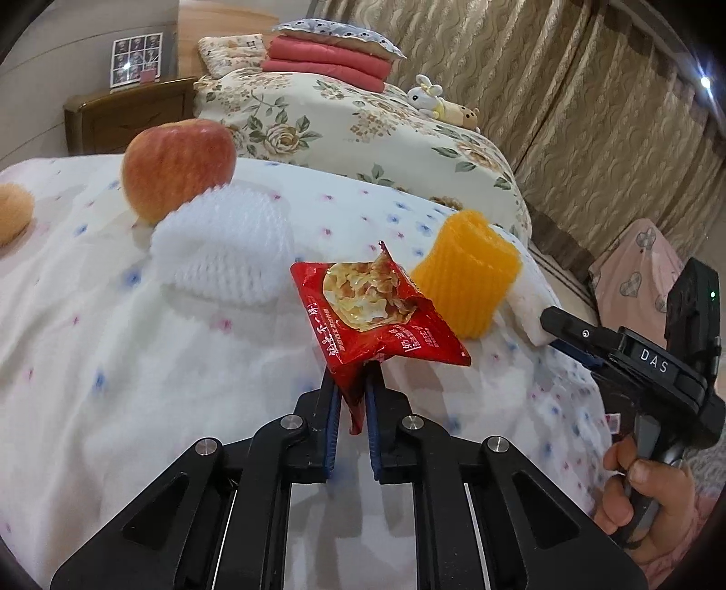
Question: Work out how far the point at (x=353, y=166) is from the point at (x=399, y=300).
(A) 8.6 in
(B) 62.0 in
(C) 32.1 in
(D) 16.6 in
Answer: C

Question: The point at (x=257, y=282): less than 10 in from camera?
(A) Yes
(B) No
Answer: A

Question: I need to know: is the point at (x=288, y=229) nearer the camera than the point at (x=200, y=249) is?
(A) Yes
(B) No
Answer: B

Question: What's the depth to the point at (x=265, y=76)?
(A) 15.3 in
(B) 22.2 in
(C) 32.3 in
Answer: C

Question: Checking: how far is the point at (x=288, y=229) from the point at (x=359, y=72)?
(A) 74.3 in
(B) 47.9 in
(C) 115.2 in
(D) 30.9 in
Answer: B

